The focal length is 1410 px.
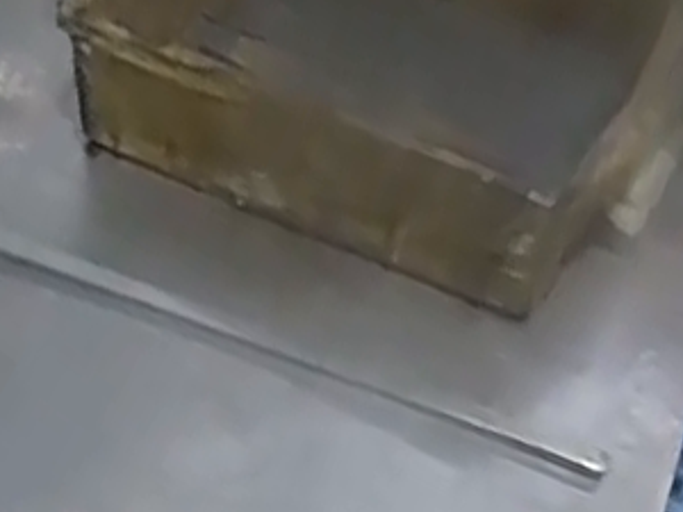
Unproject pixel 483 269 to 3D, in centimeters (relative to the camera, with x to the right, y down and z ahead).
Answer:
(5.9, 0.6, 58.7)

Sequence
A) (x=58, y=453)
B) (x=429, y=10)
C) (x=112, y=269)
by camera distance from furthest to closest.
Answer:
(x=429, y=10) → (x=112, y=269) → (x=58, y=453)

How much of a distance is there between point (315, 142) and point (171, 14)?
0.12m

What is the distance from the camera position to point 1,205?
61.2 cm

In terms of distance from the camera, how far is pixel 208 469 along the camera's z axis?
0.54 meters

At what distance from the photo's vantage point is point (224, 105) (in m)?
0.59

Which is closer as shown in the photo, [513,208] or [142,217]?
[513,208]

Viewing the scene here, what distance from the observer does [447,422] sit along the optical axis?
553 mm

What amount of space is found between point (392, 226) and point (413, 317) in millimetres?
40

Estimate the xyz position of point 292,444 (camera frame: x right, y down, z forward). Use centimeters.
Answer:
(-1.9, 7.3, 54.7)

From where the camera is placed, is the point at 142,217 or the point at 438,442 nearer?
the point at 438,442

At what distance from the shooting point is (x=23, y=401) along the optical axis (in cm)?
54.0

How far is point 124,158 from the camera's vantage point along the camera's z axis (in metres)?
0.65

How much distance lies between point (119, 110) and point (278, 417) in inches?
6.41

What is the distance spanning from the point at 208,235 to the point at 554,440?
175 millimetres

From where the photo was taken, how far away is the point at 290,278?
0.60m

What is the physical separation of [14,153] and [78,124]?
0.03 meters

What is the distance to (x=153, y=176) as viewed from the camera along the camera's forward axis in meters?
0.64

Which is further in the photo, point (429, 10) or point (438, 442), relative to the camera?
point (429, 10)

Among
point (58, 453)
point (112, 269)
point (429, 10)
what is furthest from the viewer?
point (429, 10)

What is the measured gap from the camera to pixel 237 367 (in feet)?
1.86

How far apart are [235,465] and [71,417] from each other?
6.5 centimetres

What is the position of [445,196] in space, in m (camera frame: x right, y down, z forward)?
(0.042, -0.024, 0.573)
